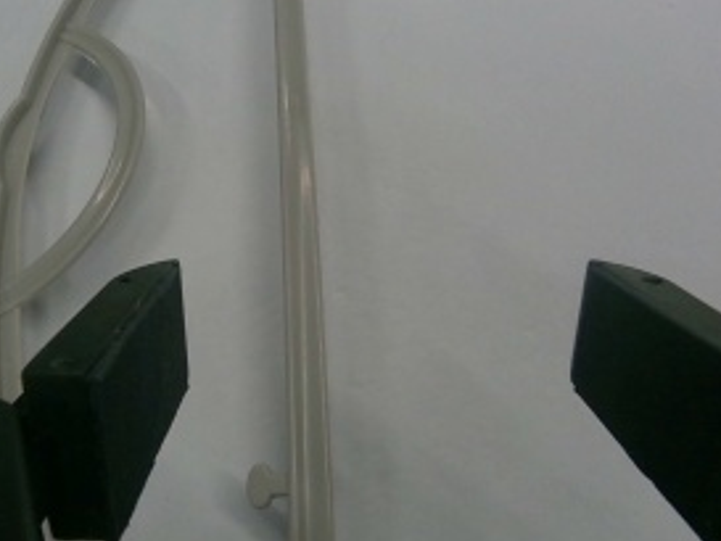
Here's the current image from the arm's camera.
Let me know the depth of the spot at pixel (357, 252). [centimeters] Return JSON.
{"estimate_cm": 18.9}
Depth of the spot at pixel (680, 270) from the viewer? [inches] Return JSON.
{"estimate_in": 7.6}
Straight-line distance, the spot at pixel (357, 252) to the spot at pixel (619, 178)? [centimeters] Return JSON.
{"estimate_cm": 10.0}
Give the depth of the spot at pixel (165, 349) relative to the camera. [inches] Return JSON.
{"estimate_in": 3.4}
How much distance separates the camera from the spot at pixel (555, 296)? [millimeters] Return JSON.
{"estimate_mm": 186}
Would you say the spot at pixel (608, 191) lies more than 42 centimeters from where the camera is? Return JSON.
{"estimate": false}
